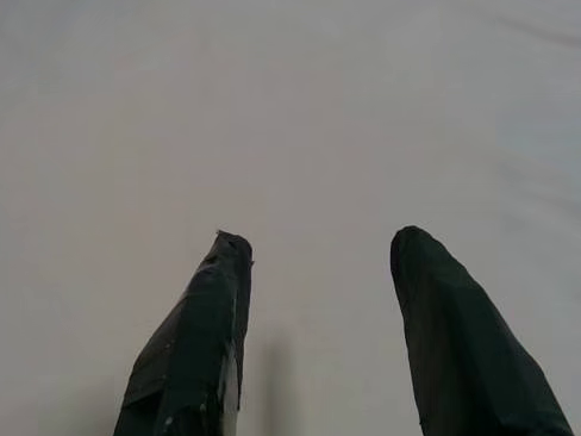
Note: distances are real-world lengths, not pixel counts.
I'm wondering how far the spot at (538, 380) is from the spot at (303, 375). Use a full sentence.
Taking depth into account, the spot at (303, 375) and the spot at (538, 380) are 16.3 cm apart.

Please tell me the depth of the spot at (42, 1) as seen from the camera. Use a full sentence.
The z-distance from the camera to the spot at (42, 1) is 42.7 cm.

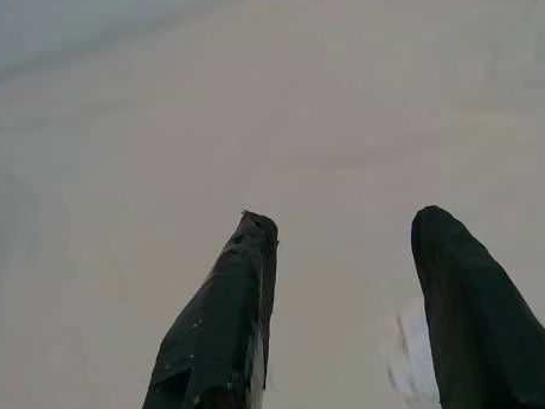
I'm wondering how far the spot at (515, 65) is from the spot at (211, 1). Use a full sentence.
Taking depth into account, the spot at (211, 1) and the spot at (515, 65) are 53.6 cm apart.

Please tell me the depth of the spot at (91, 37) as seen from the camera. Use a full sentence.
The z-distance from the camera to the spot at (91, 37) is 86.0 cm.

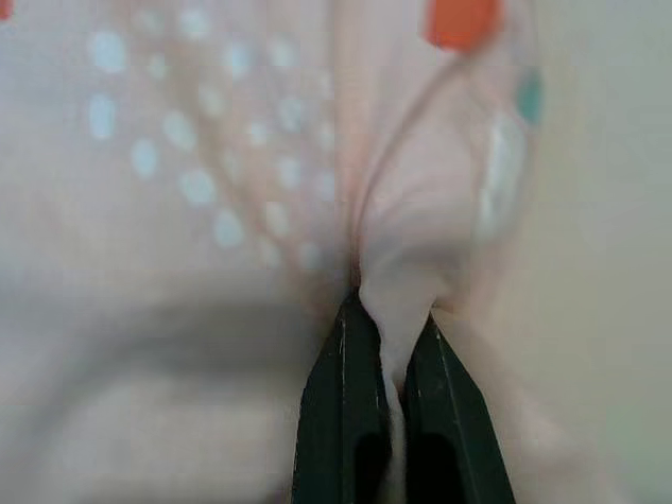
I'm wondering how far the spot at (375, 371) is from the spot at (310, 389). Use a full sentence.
Taking depth into account, the spot at (310, 389) and the spot at (375, 371) are 1.2 cm apart.

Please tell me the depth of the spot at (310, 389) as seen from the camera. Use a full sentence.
The z-distance from the camera to the spot at (310, 389) is 7.4 cm.

